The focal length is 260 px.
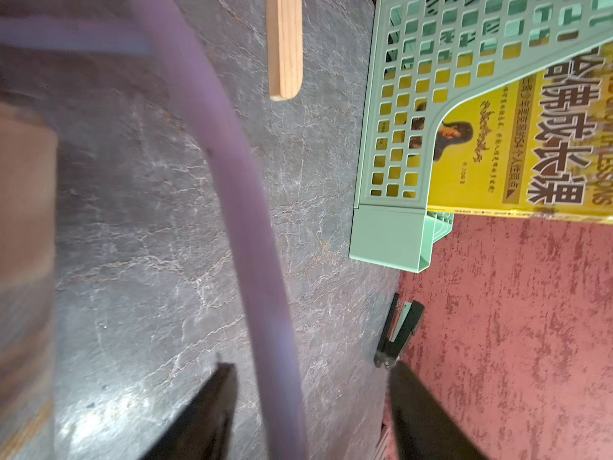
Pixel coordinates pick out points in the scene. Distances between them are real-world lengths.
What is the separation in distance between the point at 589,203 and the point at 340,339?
296 millimetres

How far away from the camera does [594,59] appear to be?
0.778 ft

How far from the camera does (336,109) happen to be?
0.28m

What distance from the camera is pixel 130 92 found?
0.12m

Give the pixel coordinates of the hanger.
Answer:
(249, 258)

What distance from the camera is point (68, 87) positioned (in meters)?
0.11

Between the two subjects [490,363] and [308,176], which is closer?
[308,176]

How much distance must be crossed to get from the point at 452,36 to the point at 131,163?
0.34 meters

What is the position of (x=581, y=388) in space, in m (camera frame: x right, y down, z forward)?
(0.498, 0.268, 0.455)

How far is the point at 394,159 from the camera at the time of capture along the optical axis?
1.048 ft

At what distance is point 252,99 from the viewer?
18.6cm

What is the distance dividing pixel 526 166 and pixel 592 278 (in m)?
0.38

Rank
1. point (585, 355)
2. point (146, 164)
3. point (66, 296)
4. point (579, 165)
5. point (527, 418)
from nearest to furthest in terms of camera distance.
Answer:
1. point (66, 296)
2. point (146, 164)
3. point (579, 165)
4. point (585, 355)
5. point (527, 418)

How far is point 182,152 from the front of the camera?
0.15 metres

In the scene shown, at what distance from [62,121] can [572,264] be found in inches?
27.79

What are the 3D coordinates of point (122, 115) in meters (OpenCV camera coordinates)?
(-0.087, -0.051, 0.123)

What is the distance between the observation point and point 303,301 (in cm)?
26.9

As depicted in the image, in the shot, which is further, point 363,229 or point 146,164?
point 363,229
